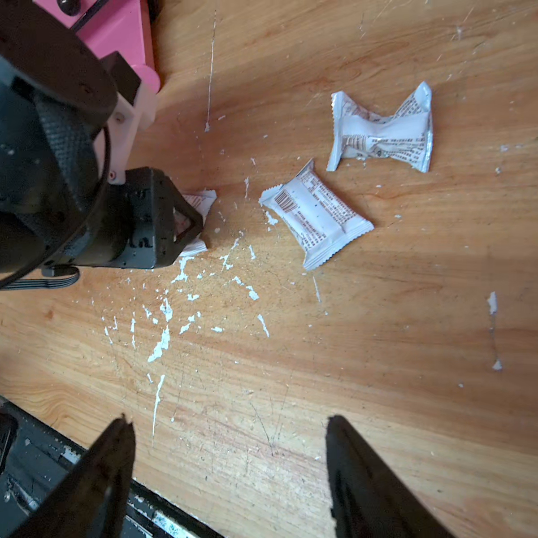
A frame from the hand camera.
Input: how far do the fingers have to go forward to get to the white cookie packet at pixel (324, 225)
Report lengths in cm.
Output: 15.1
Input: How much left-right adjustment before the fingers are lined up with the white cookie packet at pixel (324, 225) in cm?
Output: right 7.0
